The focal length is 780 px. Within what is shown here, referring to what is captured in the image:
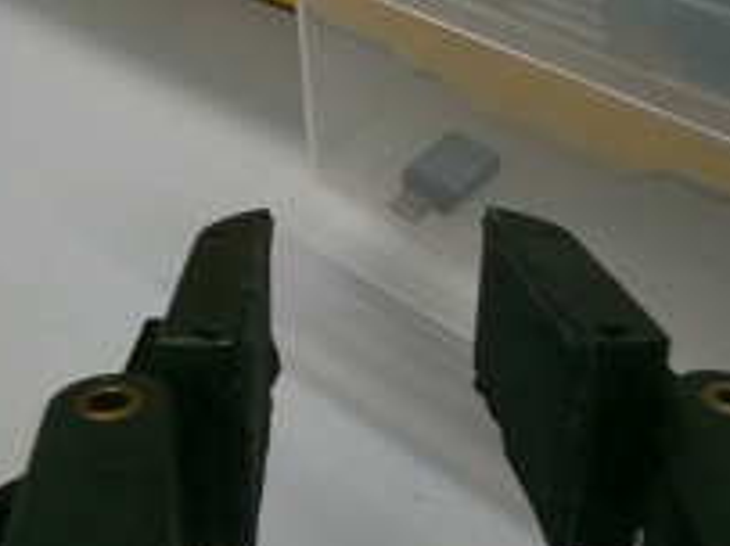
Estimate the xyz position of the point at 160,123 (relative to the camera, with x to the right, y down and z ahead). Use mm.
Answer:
(-62, -45, 232)

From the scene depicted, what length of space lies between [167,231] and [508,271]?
0.132 m

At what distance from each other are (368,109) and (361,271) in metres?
0.053

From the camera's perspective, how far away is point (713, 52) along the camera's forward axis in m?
0.095

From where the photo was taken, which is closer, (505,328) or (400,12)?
(505,328)

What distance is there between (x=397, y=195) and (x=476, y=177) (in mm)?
22

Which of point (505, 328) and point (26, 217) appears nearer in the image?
point (505, 328)

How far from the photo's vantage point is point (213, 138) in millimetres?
227

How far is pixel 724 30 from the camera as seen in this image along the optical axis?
3.69 inches

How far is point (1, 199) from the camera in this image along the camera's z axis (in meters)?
0.212

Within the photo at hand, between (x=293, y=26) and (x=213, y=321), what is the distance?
0.206 metres

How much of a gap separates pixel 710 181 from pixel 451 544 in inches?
3.25

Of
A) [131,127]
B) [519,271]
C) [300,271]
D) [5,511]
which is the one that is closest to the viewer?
[5,511]

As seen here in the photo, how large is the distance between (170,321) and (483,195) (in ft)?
0.322

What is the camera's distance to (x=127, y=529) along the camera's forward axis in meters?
0.056

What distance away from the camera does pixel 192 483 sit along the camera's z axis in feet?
0.254

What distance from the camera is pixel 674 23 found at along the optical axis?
0.096 m

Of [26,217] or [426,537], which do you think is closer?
[426,537]

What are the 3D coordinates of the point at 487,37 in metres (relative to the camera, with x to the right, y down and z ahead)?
(0.017, -0.034, 0.111)

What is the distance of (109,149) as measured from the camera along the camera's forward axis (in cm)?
22.4

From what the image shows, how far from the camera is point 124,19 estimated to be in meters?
0.265

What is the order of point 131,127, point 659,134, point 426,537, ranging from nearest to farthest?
point 659,134, point 426,537, point 131,127

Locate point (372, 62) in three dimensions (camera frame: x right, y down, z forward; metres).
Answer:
(0.001, -0.039, 0.144)
